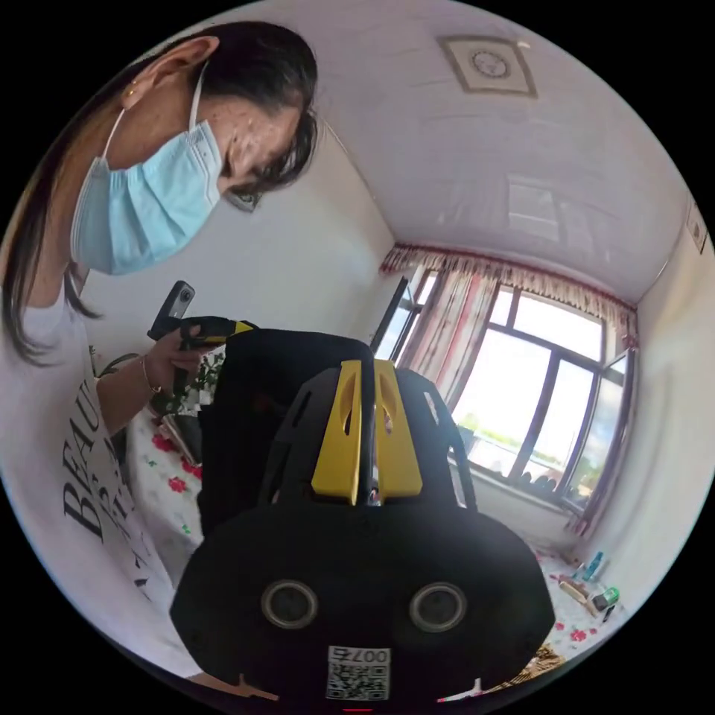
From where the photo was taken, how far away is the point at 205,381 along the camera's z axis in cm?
112.4
